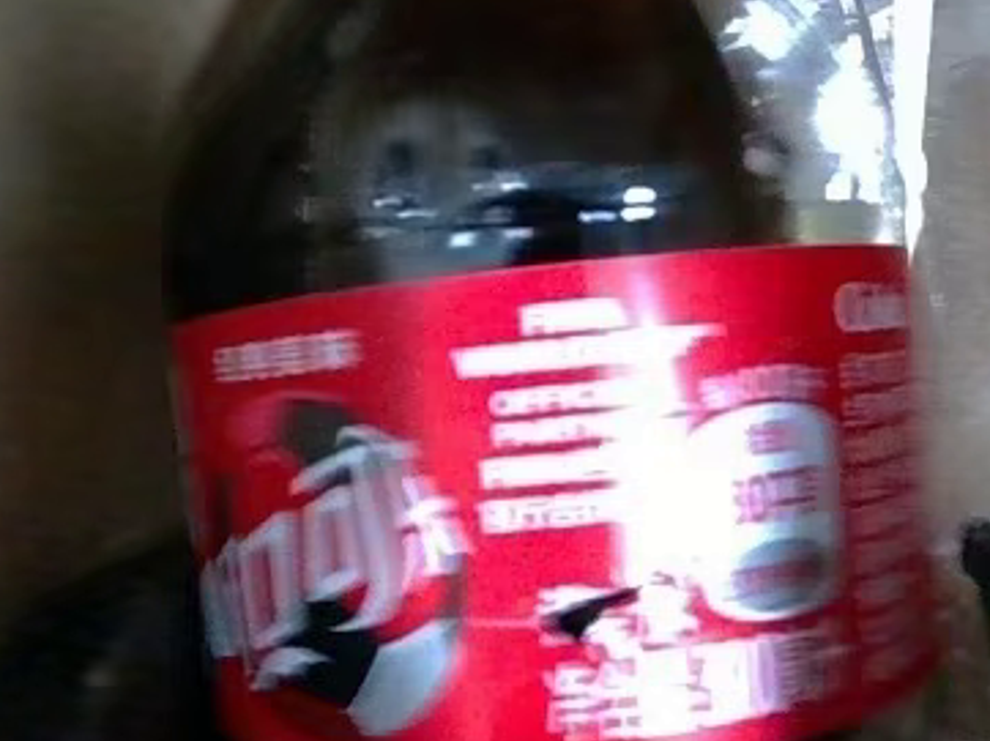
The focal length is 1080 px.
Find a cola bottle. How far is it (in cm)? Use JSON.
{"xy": [556, 523], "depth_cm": 6.9}
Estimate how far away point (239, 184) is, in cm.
8.0
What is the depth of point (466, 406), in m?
0.068
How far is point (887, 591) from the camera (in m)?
0.081
